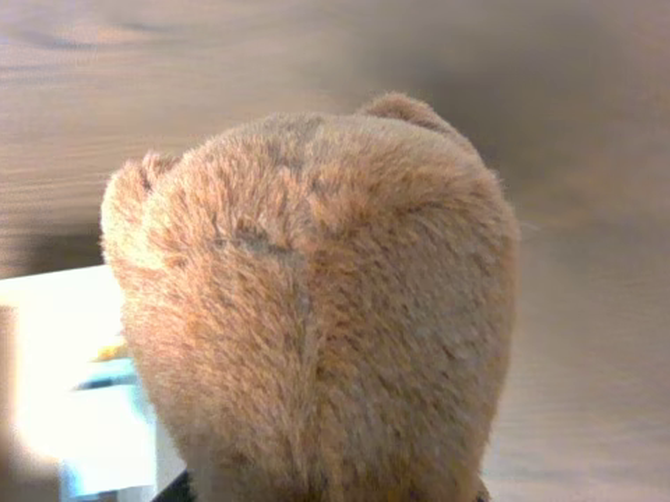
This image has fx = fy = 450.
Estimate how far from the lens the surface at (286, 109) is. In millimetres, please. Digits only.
370
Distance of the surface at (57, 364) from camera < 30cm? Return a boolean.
false
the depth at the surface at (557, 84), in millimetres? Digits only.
339
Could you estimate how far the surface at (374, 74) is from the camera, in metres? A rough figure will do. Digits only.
0.36
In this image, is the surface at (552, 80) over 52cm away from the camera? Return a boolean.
false
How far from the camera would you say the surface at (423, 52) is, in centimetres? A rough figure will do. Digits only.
36
